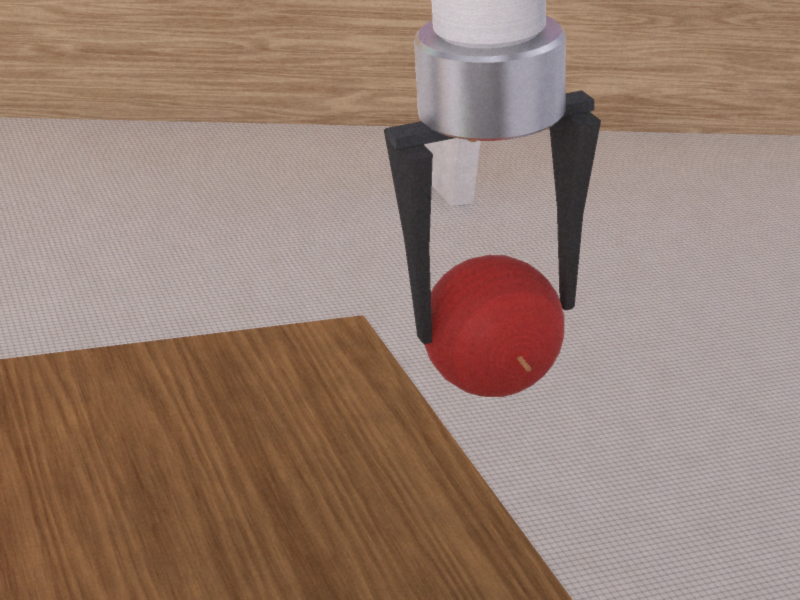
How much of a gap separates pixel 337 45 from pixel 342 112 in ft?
0.62

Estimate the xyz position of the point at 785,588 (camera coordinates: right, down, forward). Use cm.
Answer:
(60.4, 45.2, 214.6)

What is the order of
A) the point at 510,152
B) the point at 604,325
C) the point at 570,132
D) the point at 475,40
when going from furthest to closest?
the point at 510,152, the point at 604,325, the point at 570,132, the point at 475,40

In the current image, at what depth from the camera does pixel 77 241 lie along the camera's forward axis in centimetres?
298.3

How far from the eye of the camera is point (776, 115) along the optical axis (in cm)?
391.1

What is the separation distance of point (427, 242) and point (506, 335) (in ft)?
0.19

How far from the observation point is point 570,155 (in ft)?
2.02

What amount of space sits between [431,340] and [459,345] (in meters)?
0.02

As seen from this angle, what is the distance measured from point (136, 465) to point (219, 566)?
0.14 m

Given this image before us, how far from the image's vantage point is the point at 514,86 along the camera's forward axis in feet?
1.84

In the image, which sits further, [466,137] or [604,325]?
[604,325]

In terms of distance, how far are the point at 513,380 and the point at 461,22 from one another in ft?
0.57

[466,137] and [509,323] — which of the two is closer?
[466,137]

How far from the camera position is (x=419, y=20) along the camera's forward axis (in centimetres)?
361.2

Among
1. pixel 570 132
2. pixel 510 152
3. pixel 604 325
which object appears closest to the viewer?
pixel 570 132

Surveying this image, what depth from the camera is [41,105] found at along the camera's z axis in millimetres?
3566

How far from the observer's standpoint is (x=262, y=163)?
3445 mm

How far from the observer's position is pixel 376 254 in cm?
305.1

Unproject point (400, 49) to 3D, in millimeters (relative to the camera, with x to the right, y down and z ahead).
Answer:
(1, -666, 3643)

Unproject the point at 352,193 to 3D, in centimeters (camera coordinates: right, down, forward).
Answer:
(-11.5, -25.9, 333.0)

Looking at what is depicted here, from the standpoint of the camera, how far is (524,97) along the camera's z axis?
1.858ft

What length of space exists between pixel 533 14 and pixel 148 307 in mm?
2268

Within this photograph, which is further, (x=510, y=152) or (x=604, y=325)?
(x=510, y=152)
